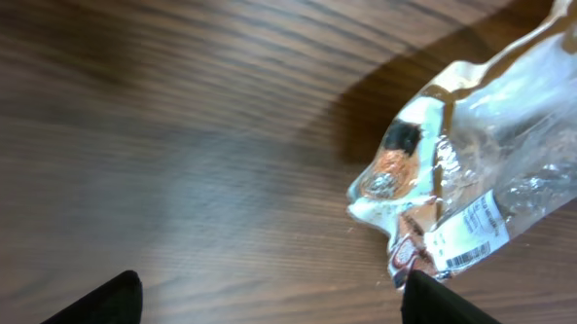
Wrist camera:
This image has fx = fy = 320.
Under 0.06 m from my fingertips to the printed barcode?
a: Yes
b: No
b
